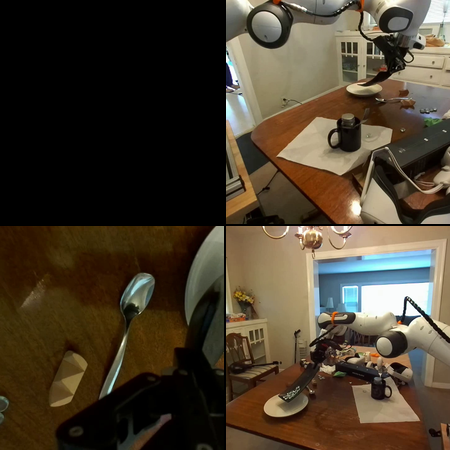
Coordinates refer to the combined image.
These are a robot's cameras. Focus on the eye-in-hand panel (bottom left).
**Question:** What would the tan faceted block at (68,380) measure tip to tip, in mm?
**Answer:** 75 millimetres

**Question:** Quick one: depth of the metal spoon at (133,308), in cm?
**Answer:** 29.7 centimetres

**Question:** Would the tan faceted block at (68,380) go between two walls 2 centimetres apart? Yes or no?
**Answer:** no

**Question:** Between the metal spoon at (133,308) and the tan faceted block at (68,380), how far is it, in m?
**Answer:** 0.122 metres

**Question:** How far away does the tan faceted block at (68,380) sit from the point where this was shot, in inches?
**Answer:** 11.0 inches

